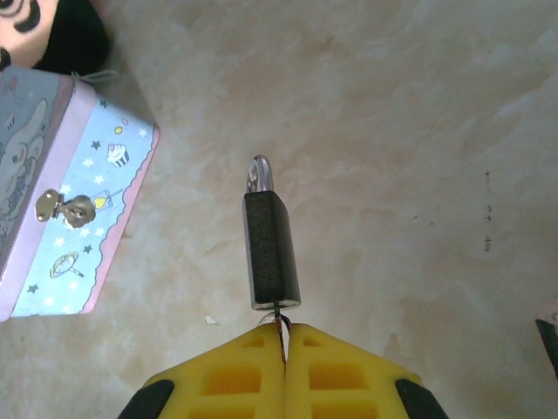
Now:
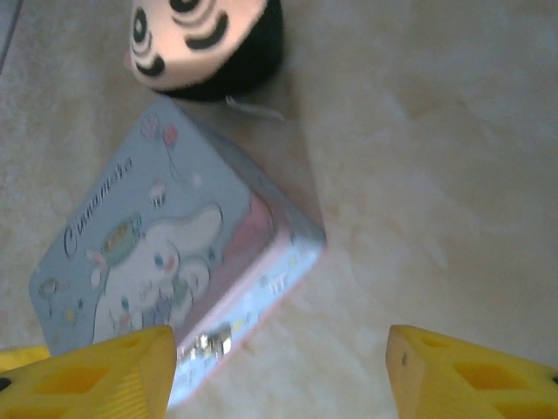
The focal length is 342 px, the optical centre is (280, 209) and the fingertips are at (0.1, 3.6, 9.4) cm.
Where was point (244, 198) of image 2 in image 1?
[56, 80]
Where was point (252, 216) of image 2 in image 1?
[61, 86]
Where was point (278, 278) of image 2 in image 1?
[117, 151]
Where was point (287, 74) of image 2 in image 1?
[116, 49]
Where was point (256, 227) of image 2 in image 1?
[64, 90]
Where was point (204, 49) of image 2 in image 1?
[31, 29]
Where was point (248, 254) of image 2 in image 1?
[62, 108]
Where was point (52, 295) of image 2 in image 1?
out of view
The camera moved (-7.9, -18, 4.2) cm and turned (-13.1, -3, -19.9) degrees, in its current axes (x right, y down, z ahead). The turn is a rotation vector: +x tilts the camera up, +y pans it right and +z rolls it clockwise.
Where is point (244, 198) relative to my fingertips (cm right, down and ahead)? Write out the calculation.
Match in image 1: (56, 80)
Lens distortion: small
With the camera's turn undone = (56, 80) rotated by (13.1, 3, 19.9) degrees = (127, -91)
Parallax in y = -91 - 198 = -289 px
Pixels from centre = -91 - 209 = -300 px
Depth = (focal length * move down - pixels from centre * move ahead) / parallax = (342 * (-18) - (-300) * 4.2) / (-289) = (-6156 - (-1260)) / (-289) = -4896 / (-289) = 16.9 cm
Right of the camera = (x - centre x) * depth / focal length = (244 - 280) * 16.9 / 342 = -1.8 cm
Down from the camera = (y - centre y) * depth / focal length = (198 - 209) * 16.9 / 342 = -0.5 cm
From the fingertips = (right, down, depth) - fingertips = (-1.8, -0.5, 16.9) - (0.1, 3.6, 9.4) = (-1.9, -4.1, 7.5) cm
Between the fingers? no
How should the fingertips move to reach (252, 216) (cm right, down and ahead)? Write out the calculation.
Match in image 1: (61, 86)
Lens distortion: small
With the camera's turn undone = (61, 86) rotated by (13.1, 3, 19.9) degrees = (130, -81)
Parallax in y = -81 - 216 = -297 px
Pixels from centre = -81 - 209 = -290 px
Depth = (focal length * move down - pixels from centre * move ahead) / parallax = (342 * (-18) - (-290) * 4.2) / (-297) = (-6156 - (-1218)) / (-297) = -4938 / (-297) = 16.6 cm
Right of the camera = (x - centre x) * depth / focal length = (252 - 280) * 16.6 / 342 = -1.4 cm
Down from the camera = (y - centre y) * depth / focal length = (216 - 209) * 16.6 / 342 = 0.3 cm
From the fingertips = (right, down, depth) - fingertips = (-1.4, 0.3, 16.6) - (0.1, 3.6, 9.4) = (-1.5, -3.3, 7.2) cm
Between the fingers? no
